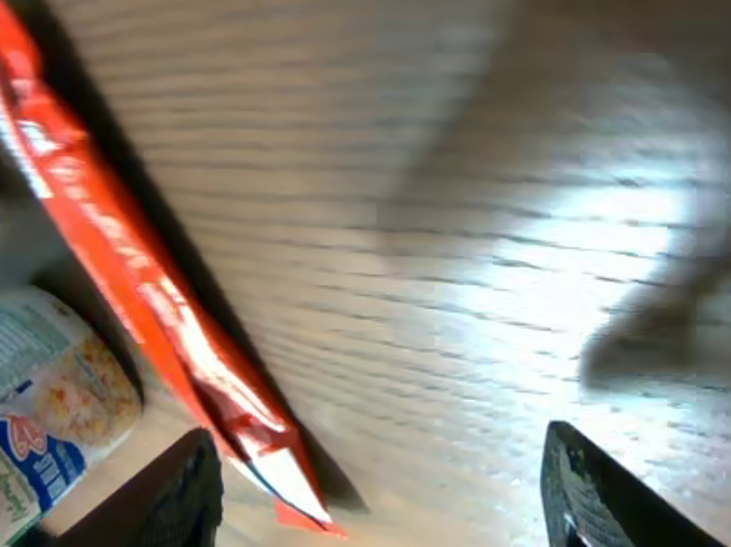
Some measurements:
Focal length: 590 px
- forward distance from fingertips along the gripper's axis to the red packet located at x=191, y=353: 5.0 centimetres
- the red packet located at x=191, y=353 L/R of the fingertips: left
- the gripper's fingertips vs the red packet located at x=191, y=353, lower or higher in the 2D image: lower
